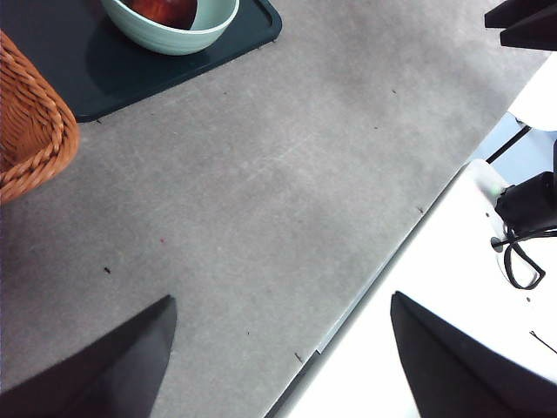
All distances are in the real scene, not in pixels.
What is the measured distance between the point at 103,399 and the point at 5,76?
0.24 m

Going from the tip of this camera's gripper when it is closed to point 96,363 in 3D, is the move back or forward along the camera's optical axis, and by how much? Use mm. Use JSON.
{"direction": "back", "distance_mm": 41}

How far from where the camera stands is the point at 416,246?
16.34 inches

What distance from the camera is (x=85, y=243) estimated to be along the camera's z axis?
0.28 metres

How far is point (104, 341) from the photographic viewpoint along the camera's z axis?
0.09 m

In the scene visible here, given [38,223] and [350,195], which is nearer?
[38,223]

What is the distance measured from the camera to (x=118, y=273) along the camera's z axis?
0.28 meters

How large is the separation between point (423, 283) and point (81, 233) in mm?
313

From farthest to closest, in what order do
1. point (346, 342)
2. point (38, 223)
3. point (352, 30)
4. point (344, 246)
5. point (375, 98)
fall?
point (352, 30), point (375, 98), point (344, 246), point (346, 342), point (38, 223)

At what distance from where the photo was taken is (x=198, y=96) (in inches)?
14.58

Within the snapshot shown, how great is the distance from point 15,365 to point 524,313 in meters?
0.48

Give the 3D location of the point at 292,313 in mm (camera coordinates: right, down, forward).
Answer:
(6, 86, 328)

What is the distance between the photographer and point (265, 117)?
1.294ft

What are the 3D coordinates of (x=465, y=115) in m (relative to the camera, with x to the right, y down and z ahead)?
(0.248, -0.130, 0.547)

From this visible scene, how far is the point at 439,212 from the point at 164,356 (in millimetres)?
400

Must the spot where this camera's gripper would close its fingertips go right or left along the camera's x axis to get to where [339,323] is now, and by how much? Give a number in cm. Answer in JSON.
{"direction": "right", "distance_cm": 4.7}

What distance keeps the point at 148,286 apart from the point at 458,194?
0.37 meters

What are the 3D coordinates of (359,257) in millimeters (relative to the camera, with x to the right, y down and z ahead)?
(72, 46, 379)

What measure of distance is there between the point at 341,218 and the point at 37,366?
0.878 ft

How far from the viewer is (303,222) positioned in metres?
0.37

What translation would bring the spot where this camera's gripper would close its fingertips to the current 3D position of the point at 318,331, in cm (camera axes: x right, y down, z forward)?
(2.7, 7.3, 20.9)

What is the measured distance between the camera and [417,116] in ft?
1.64

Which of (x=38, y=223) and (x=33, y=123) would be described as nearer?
(x=33, y=123)

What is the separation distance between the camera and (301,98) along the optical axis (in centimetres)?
42.6

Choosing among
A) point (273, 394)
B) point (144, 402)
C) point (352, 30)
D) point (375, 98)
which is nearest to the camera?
point (144, 402)

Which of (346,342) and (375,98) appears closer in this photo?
(346,342)

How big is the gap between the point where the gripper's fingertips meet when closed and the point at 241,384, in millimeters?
197
